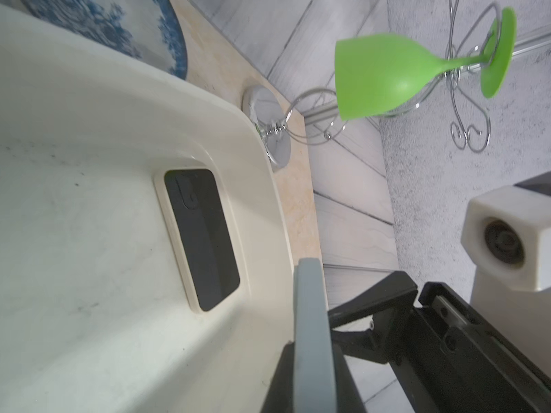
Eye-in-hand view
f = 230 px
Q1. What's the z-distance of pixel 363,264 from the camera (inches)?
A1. Its depth is about 25.5 in.

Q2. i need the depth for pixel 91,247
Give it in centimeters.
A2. Approximately 18.9 cm.

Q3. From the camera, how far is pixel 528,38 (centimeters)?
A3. 44.8 cm or so.

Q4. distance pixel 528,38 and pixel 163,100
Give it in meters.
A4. ~0.725 m

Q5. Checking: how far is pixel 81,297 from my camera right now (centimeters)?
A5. It's 18.0 cm away.

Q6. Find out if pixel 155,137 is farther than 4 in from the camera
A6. Yes

